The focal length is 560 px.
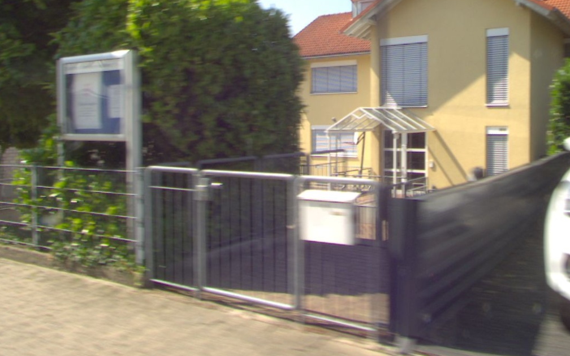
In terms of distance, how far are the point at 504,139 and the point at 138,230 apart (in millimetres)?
15684

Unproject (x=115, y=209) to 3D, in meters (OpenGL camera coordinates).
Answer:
(-1.57, -0.27, -5.37)

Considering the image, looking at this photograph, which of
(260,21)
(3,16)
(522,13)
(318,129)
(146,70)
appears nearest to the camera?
(146,70)

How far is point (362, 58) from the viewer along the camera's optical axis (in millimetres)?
27763

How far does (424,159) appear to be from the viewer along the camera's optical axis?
2429 cm

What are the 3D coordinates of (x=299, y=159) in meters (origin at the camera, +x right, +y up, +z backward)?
(0.20, 0.24, -7.16)

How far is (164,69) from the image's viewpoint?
5390mm

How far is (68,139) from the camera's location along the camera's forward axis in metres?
5.76

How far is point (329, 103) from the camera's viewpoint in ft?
95.8

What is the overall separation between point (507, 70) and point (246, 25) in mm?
14205

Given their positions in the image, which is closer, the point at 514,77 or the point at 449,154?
the point at 514,77

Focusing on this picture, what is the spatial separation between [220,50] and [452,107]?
48.6 ft

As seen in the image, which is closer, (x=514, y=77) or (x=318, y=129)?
(x=514, y=77)

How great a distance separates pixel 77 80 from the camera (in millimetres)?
5704

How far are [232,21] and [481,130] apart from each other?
14.5 m

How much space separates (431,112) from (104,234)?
52.1 ft

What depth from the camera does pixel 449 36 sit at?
18.8 m

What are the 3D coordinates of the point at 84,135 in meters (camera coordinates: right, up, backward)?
(-1.92, 0.40, -5.52)

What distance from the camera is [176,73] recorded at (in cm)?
537

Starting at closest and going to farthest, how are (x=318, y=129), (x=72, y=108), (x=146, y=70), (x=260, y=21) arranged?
(x=146, y=70) < (x=72, y=108) < (x=260, y=21) < (x=318, y=129)

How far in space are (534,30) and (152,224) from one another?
647 inches

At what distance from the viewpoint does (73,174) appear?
19.0 ft

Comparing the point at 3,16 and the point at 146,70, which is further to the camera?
the point at 3,16
